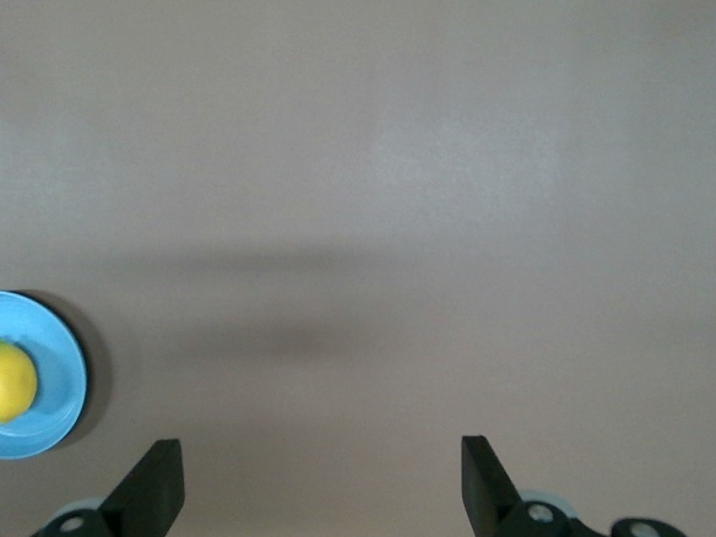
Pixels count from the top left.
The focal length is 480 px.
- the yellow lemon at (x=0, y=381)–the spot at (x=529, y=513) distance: 59cm
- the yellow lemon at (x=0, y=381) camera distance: 50cm
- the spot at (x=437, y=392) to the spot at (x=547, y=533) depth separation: 45cm
